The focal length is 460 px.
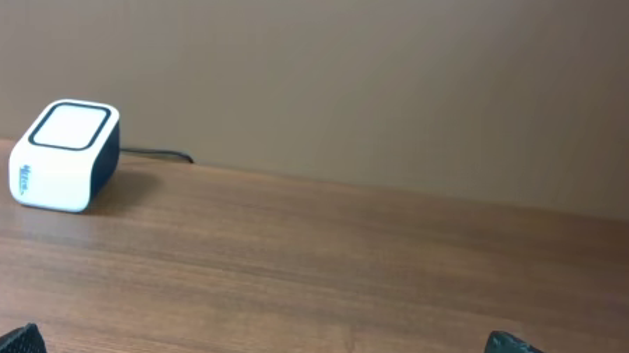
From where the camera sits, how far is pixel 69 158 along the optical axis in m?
0.444

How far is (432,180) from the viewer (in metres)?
0.648

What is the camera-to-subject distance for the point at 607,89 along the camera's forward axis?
601mm

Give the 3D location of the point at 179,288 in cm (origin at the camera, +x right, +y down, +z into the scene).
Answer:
(-11.7, 9.7, 38.1)

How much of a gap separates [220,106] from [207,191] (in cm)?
12.0

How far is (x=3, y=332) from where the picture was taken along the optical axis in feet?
0.987

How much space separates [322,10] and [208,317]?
0.380m

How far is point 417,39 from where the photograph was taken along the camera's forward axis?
22.38 inches

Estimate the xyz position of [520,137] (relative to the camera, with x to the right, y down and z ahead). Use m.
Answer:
(0.266, -0.051, 0.625)

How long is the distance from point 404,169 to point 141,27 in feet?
1.287

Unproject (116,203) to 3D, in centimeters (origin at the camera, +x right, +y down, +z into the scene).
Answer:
(-22.5, 3.0, 49.4)

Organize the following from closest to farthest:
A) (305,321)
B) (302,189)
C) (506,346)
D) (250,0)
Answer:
(506,346) → (305,321) → (250,0) → (302,189)

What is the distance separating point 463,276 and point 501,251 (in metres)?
0.086

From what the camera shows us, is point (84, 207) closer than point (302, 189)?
Yes

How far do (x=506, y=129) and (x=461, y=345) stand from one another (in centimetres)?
33.5

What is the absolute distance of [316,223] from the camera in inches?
20.72

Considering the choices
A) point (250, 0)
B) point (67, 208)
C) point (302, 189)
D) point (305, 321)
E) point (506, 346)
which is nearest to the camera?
point (506, 346)

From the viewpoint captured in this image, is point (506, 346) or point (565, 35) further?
point (565, 35)

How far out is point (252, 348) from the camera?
1.099 ft

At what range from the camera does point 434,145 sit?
0.626 meters

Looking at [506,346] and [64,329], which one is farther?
[64,329]

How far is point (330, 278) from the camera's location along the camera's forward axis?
43.4 cm

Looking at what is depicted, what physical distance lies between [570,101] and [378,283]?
1.197 feet
